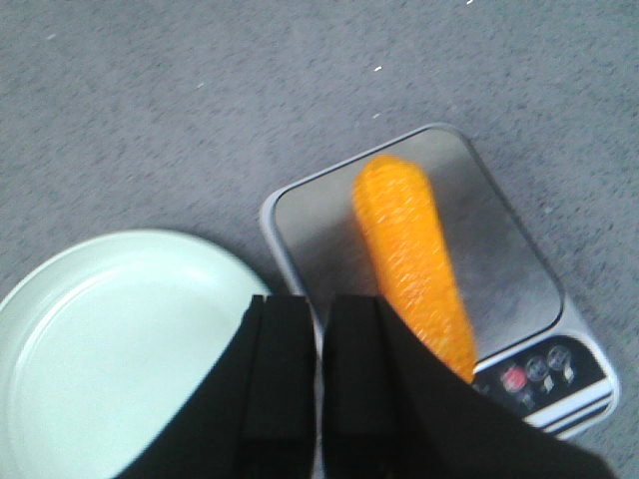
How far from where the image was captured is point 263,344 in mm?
94

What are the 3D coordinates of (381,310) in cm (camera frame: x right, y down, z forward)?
(1.3, 2.0, 10.5)

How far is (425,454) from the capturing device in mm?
65

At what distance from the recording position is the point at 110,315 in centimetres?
31.3

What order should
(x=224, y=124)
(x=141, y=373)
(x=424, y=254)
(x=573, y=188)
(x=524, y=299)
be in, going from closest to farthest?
(x=424, y=254), (x=524, y=299), (x=141, y=373), (x=573, y=188), (x=224, y=124)

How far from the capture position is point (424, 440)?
6.6 cm

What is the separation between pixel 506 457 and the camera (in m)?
0.06

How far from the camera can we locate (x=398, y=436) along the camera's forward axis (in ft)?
0.25

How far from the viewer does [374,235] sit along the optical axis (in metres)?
0.26

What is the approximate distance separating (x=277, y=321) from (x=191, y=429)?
0.115 ft

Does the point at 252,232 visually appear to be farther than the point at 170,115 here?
No

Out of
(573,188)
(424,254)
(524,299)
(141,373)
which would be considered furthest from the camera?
(573,188)

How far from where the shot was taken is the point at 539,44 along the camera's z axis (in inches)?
14.34

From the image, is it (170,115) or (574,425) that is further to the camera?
(170,115)

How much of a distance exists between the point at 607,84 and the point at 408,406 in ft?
1.18

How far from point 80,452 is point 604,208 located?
0.36m

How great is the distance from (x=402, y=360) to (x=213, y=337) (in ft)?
0.79

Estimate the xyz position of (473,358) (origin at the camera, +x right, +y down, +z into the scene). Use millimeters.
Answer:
(74, 68, 238)

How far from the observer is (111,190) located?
13.60 inches

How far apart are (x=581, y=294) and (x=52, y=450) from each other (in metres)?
0.33

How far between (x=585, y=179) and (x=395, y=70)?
5.96 inches

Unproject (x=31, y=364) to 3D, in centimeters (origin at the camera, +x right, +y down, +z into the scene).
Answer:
(-17.9, 9.1, 30.6)

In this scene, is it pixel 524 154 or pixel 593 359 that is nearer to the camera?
pixel 593 359
